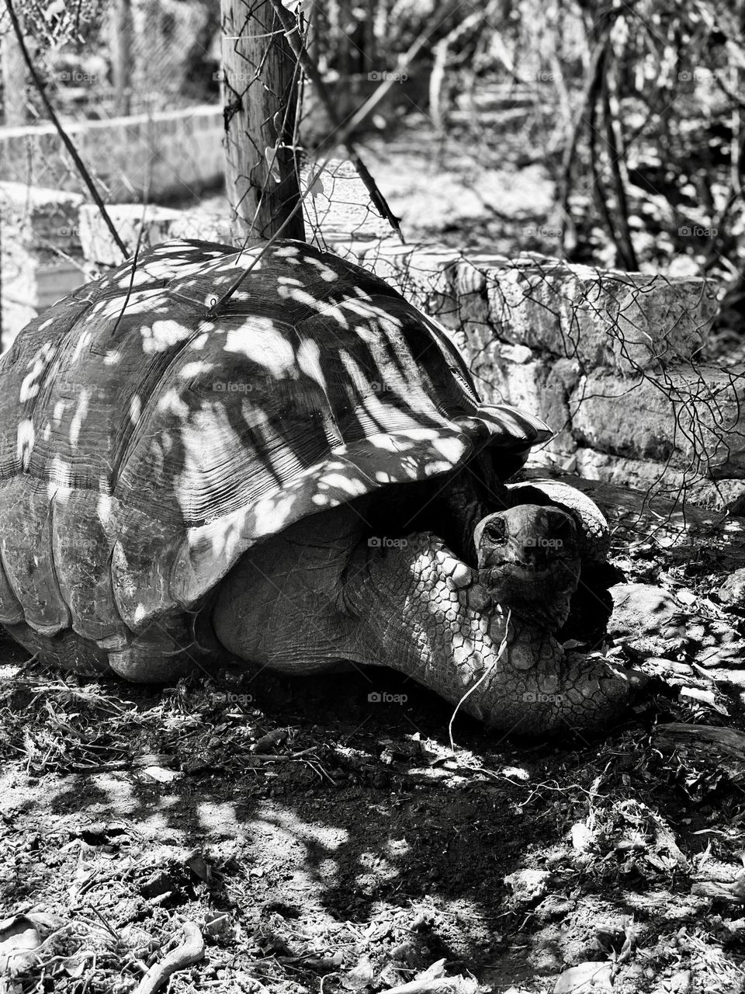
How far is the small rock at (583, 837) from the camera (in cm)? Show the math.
Opposite edges: (580, 822), (580, 853)
Physical span ~ 7.5 cm
Apparent span = 853 - 822 = 31 px
Focal length ~ 1020 px
Distance = focal length * physical span / apparent span = 1020 * 7.5 / 31 = 246.8 cm
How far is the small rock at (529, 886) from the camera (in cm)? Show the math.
Opposite edges: (503, 879), (548, 879)
Physical span ~ 10.4 cm
Apparent span = 548 - 503 = 45 px
Distance = focal length * physical span / apparent span = 1020 * 10.4 / 45 = 235.7 cm
